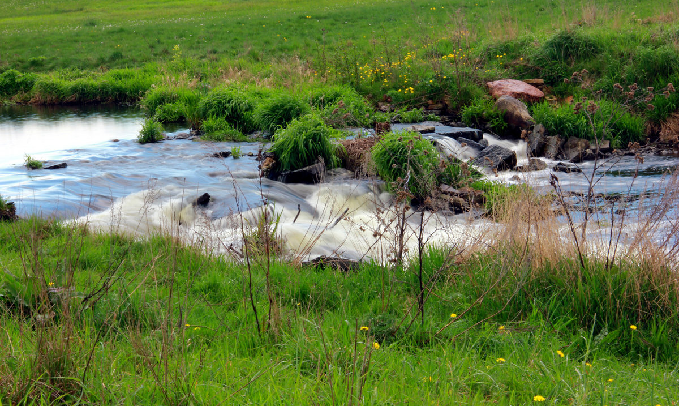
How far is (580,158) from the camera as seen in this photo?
1162 centimetres

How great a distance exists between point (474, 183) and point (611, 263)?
4.74 metres

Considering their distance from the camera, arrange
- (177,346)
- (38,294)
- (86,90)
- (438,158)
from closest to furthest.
1. (177,346)
2. (38,294)
3. (438,158)
4. (86,90)

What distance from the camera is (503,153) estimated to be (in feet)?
35.9

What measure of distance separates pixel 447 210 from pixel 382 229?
2743 millimetres

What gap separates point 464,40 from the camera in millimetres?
18938

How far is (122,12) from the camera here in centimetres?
4847

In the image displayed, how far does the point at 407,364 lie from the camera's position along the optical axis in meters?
3.21

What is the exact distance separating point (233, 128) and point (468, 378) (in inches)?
489

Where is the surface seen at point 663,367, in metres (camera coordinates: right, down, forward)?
(2.14, 1.08, 3.46)

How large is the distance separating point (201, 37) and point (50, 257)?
27.7 m

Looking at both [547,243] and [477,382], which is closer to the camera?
[477,382]

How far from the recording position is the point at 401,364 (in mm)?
3240

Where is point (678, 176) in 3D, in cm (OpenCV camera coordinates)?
(294, -23, 455)

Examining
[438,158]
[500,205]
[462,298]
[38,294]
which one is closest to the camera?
[38,294]

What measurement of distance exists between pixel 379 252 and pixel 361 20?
27983 millimetres

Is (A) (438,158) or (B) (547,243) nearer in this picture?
(B) (547,243)

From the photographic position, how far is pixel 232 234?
534 cm

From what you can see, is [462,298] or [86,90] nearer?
[462,298]

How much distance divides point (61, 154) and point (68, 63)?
16.5m

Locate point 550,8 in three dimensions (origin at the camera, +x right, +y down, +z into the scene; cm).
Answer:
(878, -809, 2184)

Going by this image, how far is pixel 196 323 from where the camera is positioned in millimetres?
3891

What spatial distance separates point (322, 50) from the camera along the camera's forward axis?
68.1 ft
